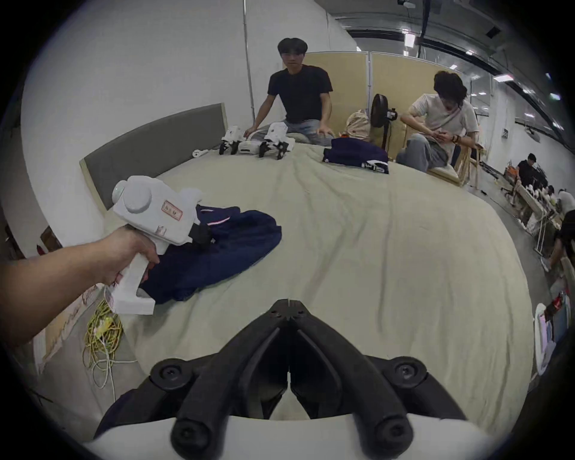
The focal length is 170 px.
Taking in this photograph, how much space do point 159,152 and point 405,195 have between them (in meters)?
1.415

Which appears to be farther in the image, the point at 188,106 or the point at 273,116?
the point at 273,116

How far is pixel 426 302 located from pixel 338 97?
2.026m

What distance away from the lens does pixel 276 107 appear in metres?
1.705

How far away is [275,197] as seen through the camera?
510mm

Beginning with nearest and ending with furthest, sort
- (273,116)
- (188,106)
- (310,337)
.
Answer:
(310,337) → (188,106) → (273,116)

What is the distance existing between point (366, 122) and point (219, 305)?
1.903m

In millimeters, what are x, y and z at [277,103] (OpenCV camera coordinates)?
(-125, -1525, 1683)

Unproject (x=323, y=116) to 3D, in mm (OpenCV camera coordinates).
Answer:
(264, -828, 1045)

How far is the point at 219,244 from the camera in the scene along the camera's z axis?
341 mm

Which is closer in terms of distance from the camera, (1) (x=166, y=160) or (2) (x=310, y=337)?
(2) (x=310, y=337)

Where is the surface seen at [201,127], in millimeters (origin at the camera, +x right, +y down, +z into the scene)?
(-679, -806, 1072)

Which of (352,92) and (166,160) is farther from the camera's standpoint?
(352,92)

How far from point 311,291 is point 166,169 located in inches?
49.88

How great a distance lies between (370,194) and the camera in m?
0.502

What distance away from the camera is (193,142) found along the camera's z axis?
1.076m

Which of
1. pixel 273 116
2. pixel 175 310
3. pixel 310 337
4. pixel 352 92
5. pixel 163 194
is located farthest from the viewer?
pixel 273 116

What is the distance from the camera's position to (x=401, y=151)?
847mm

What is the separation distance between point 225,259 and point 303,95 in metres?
1.336

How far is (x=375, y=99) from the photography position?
115.8 cm

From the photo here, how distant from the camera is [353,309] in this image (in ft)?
0.792

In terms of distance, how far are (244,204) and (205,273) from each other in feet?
0.875

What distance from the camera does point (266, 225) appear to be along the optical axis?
374mm
